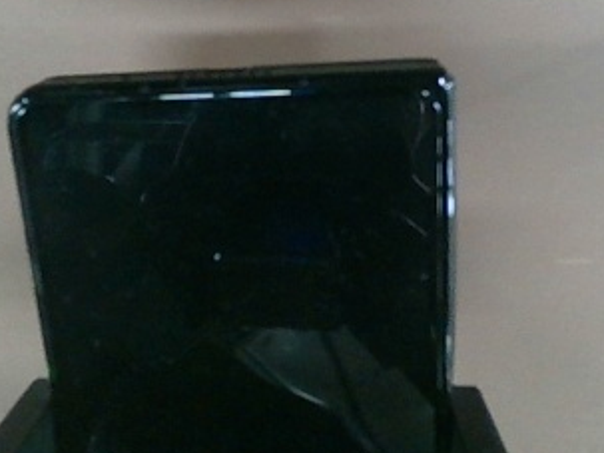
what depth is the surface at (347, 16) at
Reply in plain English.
Depth: 19.5 cm.

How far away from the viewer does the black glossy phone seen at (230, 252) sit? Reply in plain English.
Estimated at 12.8 cm.

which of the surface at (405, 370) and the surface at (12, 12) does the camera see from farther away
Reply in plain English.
The surface at (12, 12), it's more distant.

